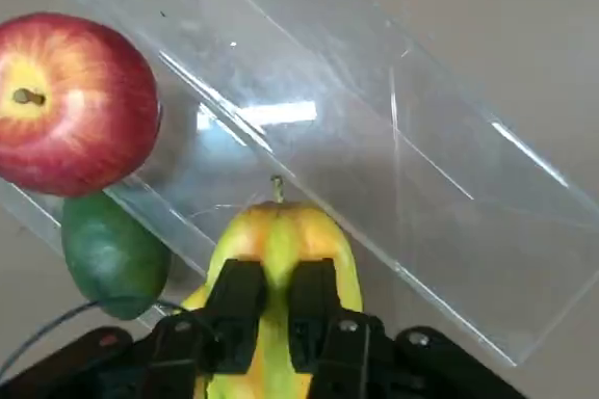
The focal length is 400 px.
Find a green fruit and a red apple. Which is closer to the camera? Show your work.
Green fruit: at (114, 253), depth ≈ 23.4 cm
Red apple: at (59, 102), depth ≈ 15.4 cm
Comparison: 15.4 < 23.4
Closer: red apple
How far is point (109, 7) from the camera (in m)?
0.311
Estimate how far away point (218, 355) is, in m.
0.113
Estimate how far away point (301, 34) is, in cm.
31.3
